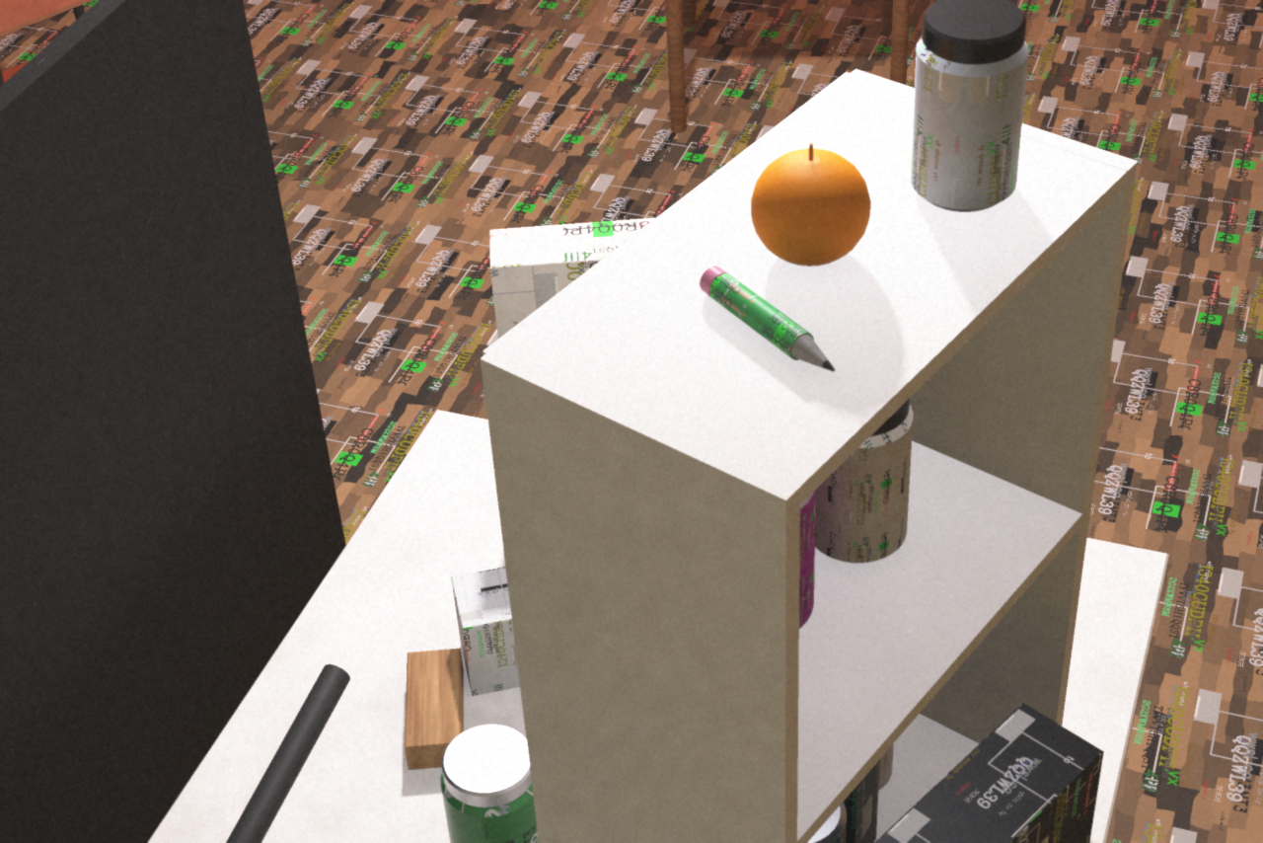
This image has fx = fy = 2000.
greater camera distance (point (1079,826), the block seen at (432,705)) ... block seen at (432,705)
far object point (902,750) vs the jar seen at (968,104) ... point (902,750)
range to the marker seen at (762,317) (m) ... 1.04
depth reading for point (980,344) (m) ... 1.30
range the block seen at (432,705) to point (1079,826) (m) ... 0.52
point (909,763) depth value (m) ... 1.52
